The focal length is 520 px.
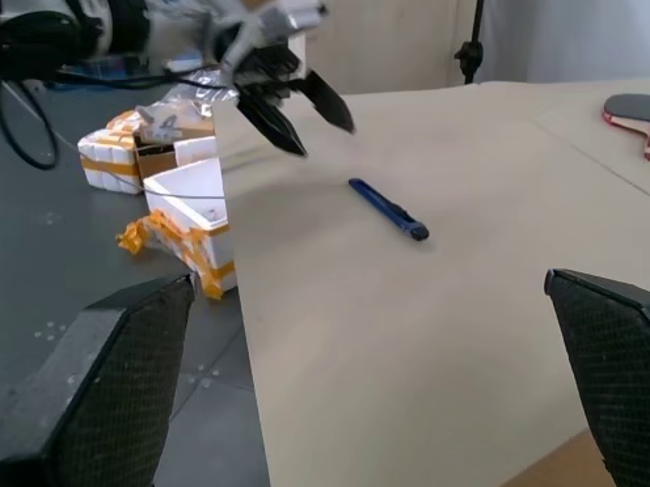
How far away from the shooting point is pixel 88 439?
0.062 meters

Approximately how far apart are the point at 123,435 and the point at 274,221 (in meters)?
0.374

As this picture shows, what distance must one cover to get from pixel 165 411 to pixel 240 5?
437 mm

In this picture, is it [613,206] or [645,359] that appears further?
[613,206]

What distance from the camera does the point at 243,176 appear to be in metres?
0.515

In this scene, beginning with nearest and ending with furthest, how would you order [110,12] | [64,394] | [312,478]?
1. [64,394]
2. [312,478]
3. [110,12]

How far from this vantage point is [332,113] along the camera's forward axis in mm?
500

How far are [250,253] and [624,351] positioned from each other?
0.344 metres

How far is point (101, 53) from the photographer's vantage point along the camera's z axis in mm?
387

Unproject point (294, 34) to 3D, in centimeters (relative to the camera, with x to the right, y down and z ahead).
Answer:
(-2.5, -16.7, 41.5)

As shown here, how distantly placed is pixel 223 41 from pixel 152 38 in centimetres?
5.7

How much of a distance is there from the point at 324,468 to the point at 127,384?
0.650ft

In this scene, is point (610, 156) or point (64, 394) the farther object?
point (610, 156)

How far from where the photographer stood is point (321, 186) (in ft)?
1.630

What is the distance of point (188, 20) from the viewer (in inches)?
16.66

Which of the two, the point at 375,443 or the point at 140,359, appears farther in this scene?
the point at 375,443

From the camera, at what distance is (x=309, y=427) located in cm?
26.8

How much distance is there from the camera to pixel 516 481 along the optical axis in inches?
7.26

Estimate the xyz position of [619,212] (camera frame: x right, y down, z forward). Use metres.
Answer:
(0.263, -0.028, 0.452)

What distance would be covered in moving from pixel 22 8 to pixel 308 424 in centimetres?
30.5

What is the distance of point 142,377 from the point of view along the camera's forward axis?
7.6cm

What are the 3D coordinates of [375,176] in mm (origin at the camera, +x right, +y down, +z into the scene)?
(49, -68, 515)

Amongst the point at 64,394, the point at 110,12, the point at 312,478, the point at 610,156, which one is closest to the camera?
the point at 64,394
